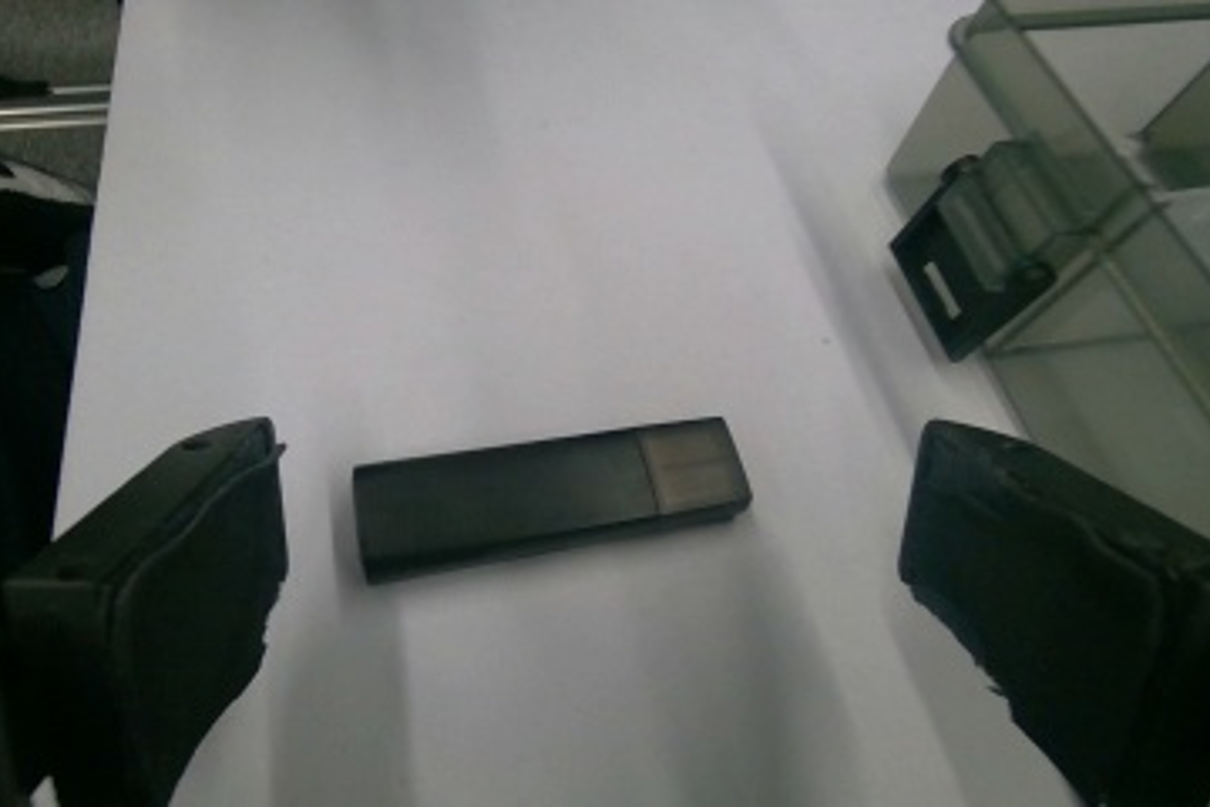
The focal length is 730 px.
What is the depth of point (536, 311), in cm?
13.9
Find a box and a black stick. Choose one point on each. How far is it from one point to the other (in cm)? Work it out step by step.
Box: at (1110, 253), depth ≈ 10.6 cm
Black stick: at (552, 492), depth ≈ 11.3 cm
Offset across the image ≈ 8.9 cm
Depth offset = 11.3 - 10.6 = 0.7 cm
Distance = sqrt(offset across the image^2 + depth offset^2) = sqrt(8.9^2 + 0.7^2) = 8.9 cm
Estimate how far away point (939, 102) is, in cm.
13.8
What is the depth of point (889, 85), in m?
0.177
